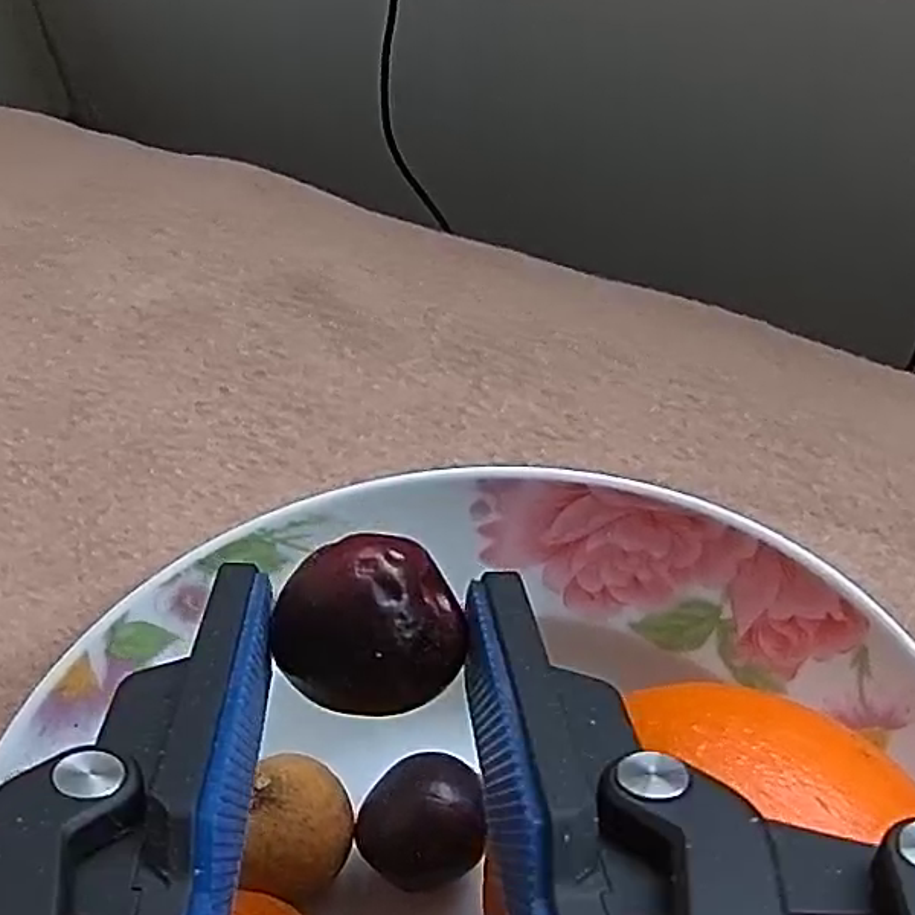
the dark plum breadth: 2.4 cm
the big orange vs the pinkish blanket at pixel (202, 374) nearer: the big orange
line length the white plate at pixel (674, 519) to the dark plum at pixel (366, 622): 7.8 cm
